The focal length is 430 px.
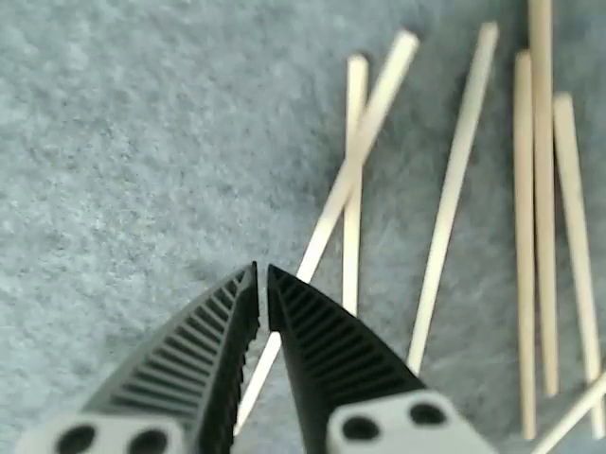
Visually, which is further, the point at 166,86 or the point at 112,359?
the point at 112,359

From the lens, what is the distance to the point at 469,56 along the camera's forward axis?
0.134 m

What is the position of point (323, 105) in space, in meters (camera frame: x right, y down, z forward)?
(0.010, -0.038, 0.138)

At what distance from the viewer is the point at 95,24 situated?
0.409ft

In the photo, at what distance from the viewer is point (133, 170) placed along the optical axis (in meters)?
0.145

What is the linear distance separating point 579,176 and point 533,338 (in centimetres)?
7.7

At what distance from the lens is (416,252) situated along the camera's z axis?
16.5 centimetres

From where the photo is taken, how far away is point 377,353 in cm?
9.2

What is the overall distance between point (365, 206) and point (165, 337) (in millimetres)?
86

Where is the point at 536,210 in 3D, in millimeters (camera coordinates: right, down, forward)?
(88, -4, 157)

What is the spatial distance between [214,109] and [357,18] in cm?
5.1

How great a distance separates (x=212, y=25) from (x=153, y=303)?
10.4 cm

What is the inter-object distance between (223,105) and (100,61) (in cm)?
3.8

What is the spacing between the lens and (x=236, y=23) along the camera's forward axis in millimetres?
126

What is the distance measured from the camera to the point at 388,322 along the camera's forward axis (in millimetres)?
178

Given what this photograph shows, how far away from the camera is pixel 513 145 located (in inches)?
5.79

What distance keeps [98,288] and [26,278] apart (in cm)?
2.6

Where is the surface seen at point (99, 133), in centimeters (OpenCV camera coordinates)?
(-6.2, -2.9, 13.9)

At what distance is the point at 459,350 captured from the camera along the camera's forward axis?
0.620 feet
